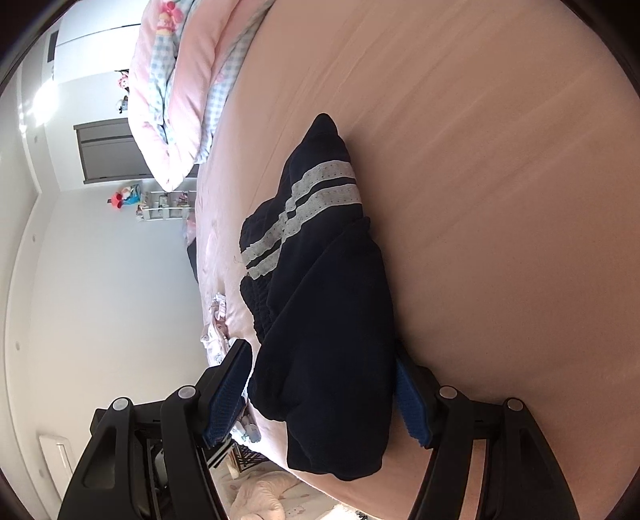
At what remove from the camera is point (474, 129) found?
2.56 inches

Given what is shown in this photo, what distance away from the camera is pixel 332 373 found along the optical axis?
0.099 metres

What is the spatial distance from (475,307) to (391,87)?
11.0 centimetres

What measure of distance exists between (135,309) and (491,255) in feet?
7.743

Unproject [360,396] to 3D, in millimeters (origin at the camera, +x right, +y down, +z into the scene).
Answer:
(16, 49, 95)

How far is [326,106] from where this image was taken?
0.472 ft

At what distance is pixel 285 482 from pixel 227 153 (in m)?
1.716

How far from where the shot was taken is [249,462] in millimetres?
1319

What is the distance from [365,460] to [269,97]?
1.173ft

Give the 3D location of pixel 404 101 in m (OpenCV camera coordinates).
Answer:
(0.039, -0.084, 0.089)

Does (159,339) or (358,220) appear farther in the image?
(159,339)

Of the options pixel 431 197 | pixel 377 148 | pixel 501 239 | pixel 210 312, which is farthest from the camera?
pixel 210 312

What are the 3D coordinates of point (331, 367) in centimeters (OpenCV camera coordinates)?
(0.4, 3.7, 9.9)

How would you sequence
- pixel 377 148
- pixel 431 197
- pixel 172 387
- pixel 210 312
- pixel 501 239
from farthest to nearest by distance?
pixel 172 387 → pixel 210 312 → pixel 377 148 → pixel 431 197 → pixel 501 239

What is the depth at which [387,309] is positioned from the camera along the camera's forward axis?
10.1 centimetres

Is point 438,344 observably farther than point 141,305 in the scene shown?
No

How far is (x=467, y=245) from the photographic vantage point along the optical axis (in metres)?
0.077

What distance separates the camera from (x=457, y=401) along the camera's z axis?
0.065 meters

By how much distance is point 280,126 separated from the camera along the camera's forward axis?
21.5cm

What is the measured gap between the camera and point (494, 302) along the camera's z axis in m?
0.068

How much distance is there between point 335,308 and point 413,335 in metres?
0.036

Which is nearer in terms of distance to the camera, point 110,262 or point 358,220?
point 358,220

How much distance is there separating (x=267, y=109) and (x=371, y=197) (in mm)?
234
